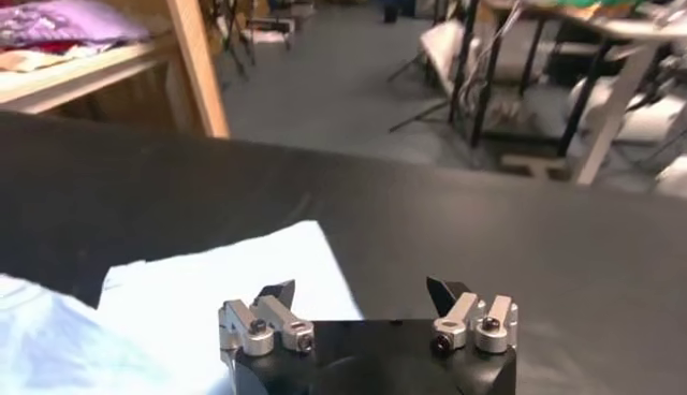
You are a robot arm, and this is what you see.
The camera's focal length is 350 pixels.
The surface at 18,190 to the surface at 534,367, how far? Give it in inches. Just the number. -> 18.8
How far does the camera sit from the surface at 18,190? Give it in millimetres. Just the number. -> 353
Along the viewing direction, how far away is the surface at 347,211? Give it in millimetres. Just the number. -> 327
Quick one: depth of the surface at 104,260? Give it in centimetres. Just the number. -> 27.9
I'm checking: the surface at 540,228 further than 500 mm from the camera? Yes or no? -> No.
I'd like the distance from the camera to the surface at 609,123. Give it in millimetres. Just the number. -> 1223
